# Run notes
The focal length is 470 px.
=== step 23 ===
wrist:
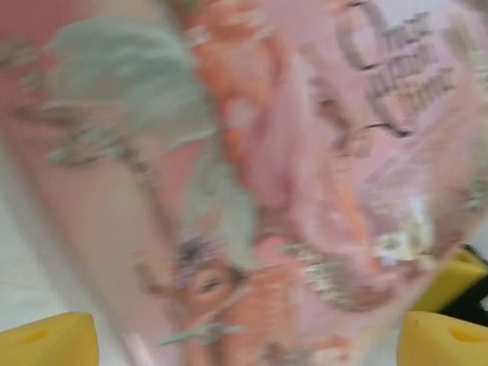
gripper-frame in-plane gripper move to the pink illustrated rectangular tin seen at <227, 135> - 0.2 inches to the left, then 0.6 inches up.
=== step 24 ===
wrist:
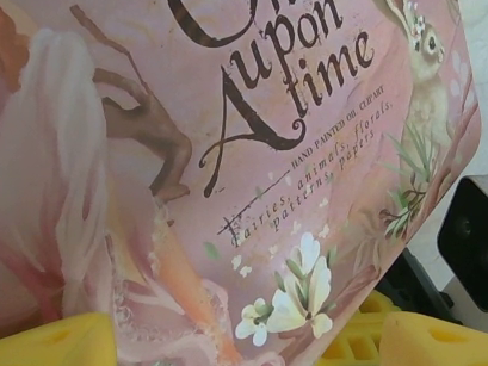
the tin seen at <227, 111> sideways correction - 0.2 inches to the left.
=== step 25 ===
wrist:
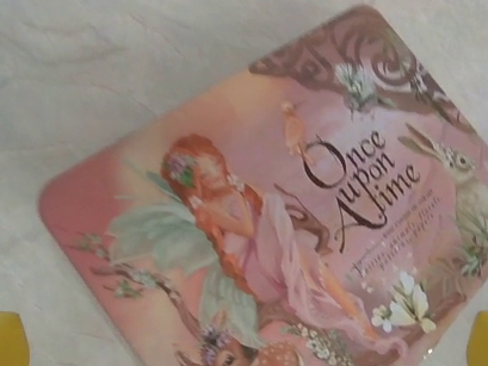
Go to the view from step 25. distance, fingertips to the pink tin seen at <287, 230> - 5.7 inches.
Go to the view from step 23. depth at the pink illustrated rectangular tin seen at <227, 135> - 5.6 inches.
